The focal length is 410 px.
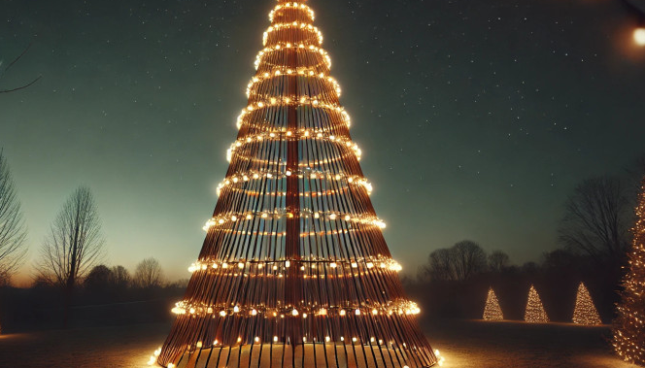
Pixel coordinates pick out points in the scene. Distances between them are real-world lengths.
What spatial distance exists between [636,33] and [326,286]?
594 cm

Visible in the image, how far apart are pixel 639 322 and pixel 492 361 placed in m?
2.97

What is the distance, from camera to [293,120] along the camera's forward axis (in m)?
8.33

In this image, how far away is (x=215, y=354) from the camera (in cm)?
837

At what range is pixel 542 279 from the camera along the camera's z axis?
23795 mm

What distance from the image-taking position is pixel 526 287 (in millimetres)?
24059

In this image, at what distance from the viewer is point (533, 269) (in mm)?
26427

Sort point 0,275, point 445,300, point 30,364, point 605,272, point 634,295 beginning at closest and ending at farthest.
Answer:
point 30,364 < point 634,295 < point 0,275 < point 605,272 < point 445,300

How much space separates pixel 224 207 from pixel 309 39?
406 centimetres

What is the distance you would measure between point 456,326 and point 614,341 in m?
7.78

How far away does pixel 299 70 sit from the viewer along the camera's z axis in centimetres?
838

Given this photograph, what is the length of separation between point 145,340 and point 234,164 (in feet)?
21.0

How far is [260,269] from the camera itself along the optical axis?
7.69 meters

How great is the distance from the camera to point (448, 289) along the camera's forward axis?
27.2m

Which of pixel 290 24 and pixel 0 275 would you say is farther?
pixel 0 275

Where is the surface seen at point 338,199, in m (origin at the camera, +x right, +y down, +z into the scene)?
(0.29, 0.30, 8.09)

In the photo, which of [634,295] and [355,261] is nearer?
[355,261]

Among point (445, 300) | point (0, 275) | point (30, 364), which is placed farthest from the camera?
point (445, 300)

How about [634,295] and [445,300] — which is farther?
[445,300]

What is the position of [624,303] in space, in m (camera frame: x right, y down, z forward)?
(6.28, 2.50, 9.31)

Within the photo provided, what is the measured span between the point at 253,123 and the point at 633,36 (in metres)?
6.87

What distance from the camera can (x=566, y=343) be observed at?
11.5 m

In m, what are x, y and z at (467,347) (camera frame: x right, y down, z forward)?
(3.53, 4.01, 10.60)
